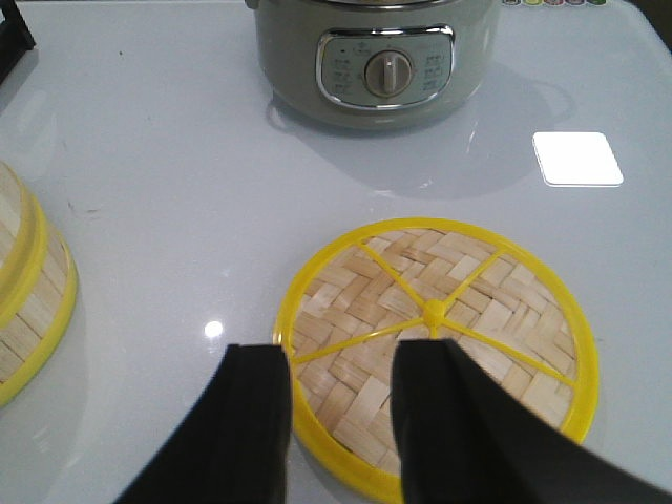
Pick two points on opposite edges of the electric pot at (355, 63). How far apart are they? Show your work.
Physical size ≈ 22.0 cm
Edges: (261, 64), (486, 64)
Apparent size = 486 − 261 = 225 px
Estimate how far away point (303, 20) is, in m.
0.438
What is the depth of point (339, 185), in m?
0.482
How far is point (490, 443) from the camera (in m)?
0.075
